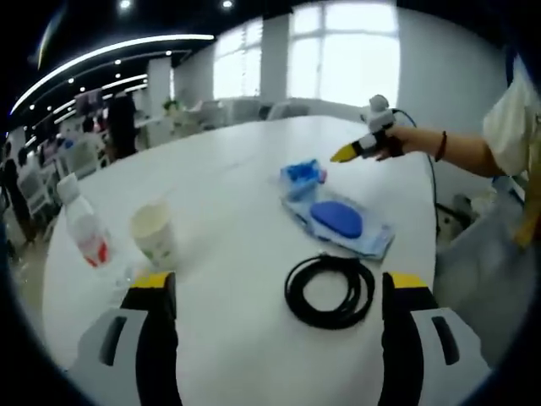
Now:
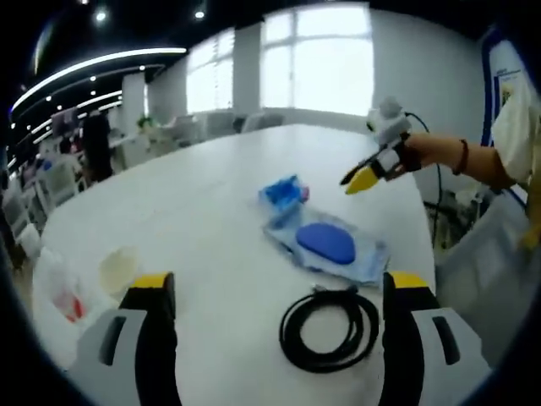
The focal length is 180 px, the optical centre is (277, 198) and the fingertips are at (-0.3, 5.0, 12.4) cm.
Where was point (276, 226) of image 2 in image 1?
[294, 199]
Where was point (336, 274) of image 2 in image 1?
[342, 245]
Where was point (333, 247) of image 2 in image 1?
[342, 222]
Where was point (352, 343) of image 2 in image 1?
[351, 304]
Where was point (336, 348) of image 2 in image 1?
[336, 307]
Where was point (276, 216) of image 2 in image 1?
[295, 191]
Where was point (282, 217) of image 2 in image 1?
[300, 193]
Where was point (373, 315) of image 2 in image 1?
[370, 282]
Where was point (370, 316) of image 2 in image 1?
[368, 283]
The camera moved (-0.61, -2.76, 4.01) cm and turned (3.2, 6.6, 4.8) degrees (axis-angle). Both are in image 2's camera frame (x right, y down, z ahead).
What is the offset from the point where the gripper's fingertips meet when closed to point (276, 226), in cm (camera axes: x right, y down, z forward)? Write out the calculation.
In image 1: (294, 199)
Lens distortion: too large to triangulate
Estimated depth ≈ 31.3 cm
Right of the camera = (x − centre x) × depth ÷ focal length = (276 − 277) × 31.3 ÷ 180 = -0.2 cm
Down from the camera = (y − centre y) × depth ÷ focal length = (226 − 198) × 31.3 ÷ 180 = 4.9 cm
From the fingertips = (right, down, depth) − fingertips = (-0.2, 4.9, 31.3) − (-0.3, 5.0, 12.4) = (0.1, -0.1, 18.9) cm
Would the fingertips close on that exact spot? no
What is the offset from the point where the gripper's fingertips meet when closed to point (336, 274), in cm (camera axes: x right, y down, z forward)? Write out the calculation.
In image 1: (342, 245)
Lens distortion: too large to triangulate
Estimated depth ≈ 22.7 cm
Right of the camera ≈ 8.2 cm
Down from the camera ≈ 10.6 cm
From the fingertips = (right, down, depth) − fingertips = (8.2, 10.6, 22.7) − (-0.3, 5.0, 12.4) = (8.5, 5.6, 10.3) cm
Would the fingertips close on that exact spot? no
